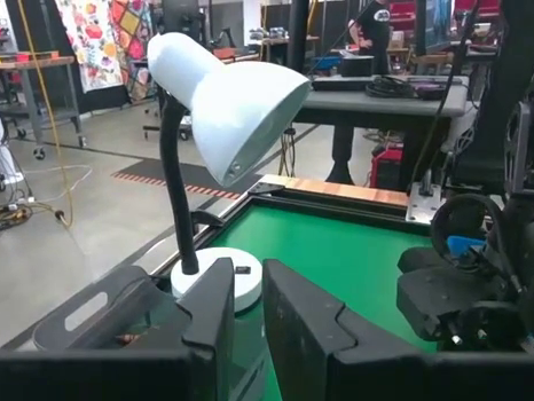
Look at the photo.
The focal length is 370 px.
In the tool frame, what's the up/down move from the current aim to the white desk lamp? Use cm. Round it.
Up: 4 centimeters.
Tell me the distance from the viewpoint to the white desk lamp. Use cm. Round it.
32 centimeters.
